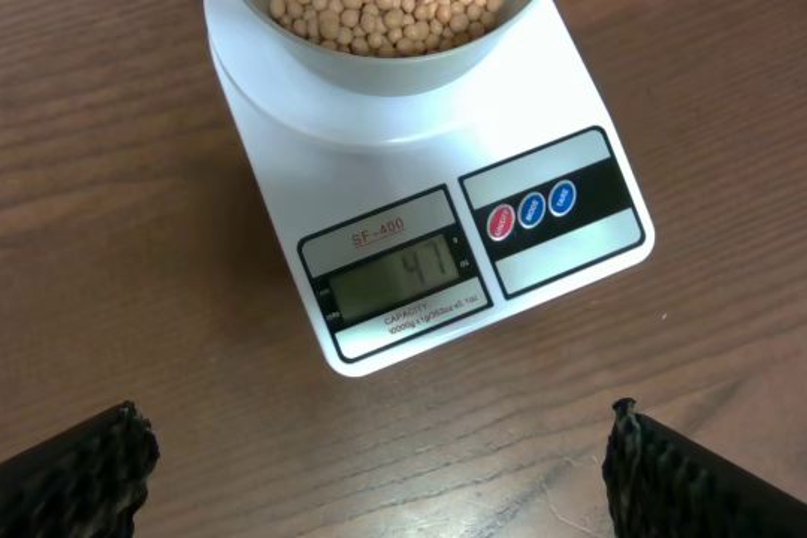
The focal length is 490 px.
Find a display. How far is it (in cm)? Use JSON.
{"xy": [377, 284], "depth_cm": 20.3}
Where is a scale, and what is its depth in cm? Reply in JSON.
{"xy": [455, 201], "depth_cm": 20.7}
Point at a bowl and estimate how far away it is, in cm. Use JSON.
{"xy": [371, 75], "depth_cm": 17.0}
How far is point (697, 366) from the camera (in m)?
0.218
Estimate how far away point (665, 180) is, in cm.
23.0
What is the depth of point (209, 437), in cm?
20.9
